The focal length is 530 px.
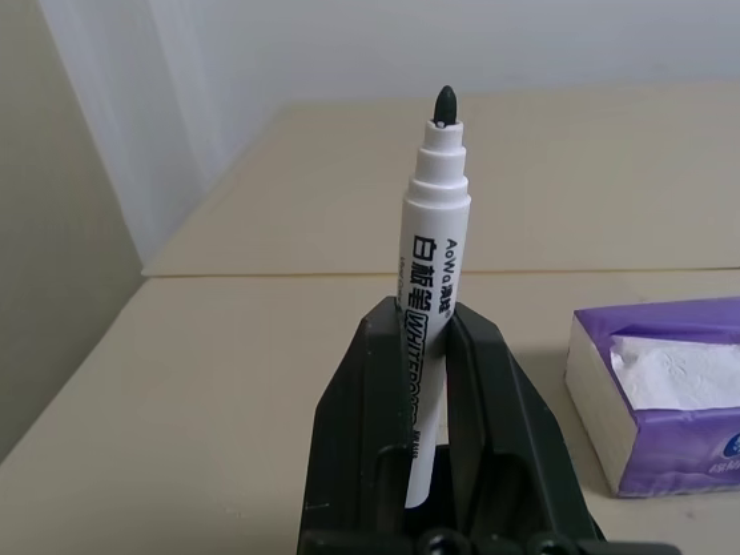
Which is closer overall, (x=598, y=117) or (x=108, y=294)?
(x=598, y=117)

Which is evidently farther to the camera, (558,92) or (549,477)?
(558,92)

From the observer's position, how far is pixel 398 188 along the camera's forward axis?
0.62 m

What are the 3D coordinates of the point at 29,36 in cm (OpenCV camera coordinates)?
(-46.5, -33.0, 72.5)

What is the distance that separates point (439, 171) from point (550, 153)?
59.5 cm

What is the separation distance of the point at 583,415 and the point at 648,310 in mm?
73

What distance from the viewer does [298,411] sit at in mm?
357

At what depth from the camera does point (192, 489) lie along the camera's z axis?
31.4cm

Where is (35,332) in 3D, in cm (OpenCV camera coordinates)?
(-45.2, 7.4, 70.4)

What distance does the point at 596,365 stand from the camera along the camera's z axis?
11.14 inches

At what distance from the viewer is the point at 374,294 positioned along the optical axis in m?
0.45

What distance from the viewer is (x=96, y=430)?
0.36 m

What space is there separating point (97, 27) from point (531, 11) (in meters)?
0.67

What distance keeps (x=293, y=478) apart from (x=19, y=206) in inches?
23.69

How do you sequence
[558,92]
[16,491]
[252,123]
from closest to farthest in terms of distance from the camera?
[16,491] < [558,92] < [252,123]

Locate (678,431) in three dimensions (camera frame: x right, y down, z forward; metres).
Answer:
(0.147, 0.074, 0.244)

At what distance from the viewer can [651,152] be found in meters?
0.62

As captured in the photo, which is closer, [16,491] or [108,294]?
[16,491]

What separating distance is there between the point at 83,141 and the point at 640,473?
33.99 inches

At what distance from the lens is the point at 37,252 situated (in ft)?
2.36

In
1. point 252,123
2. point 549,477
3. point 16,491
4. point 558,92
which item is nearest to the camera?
point 549,477

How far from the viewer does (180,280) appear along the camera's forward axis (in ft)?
1.68

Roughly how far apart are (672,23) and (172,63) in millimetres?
826
